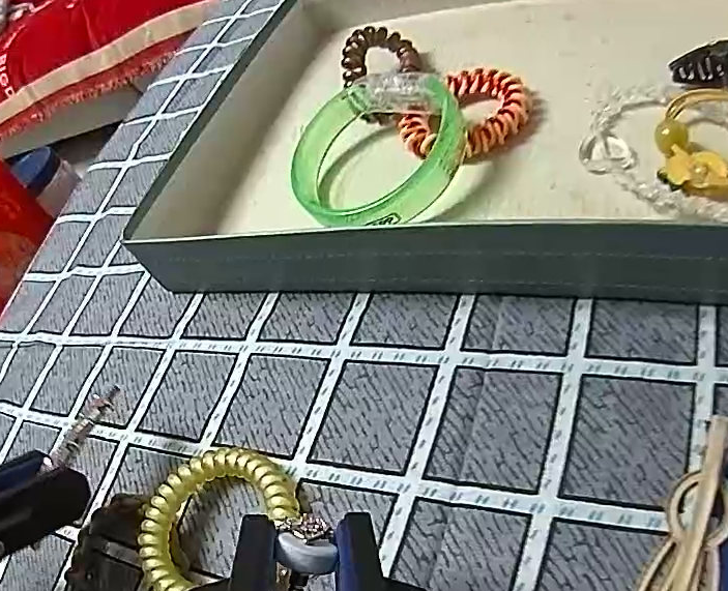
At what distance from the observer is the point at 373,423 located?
7.50 inches

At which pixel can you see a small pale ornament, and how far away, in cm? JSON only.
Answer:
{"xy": [304, 552], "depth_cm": 11.4}

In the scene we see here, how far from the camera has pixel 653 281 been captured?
0.560 ft

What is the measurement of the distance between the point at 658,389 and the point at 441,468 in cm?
6.5

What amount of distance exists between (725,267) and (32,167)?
2.107 feet

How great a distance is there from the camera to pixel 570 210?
0.687 ft

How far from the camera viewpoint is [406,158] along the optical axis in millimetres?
260

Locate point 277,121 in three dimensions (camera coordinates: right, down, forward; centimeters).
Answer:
(-4.4, -9.2, 32.3)

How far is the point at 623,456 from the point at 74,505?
15.9cm

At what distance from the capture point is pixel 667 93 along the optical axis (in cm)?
22.6

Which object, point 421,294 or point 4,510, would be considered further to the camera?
point 421,294

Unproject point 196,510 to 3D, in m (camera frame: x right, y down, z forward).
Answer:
(-0.054, 0.070, 0.194)

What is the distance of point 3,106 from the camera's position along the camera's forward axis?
150.2 cm

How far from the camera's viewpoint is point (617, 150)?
218 millimetres

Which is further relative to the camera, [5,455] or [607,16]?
[607,16]

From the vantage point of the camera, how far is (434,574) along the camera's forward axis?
0.153 meters

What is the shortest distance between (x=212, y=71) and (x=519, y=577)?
1.209 feet

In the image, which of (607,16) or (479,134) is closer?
(479,134)
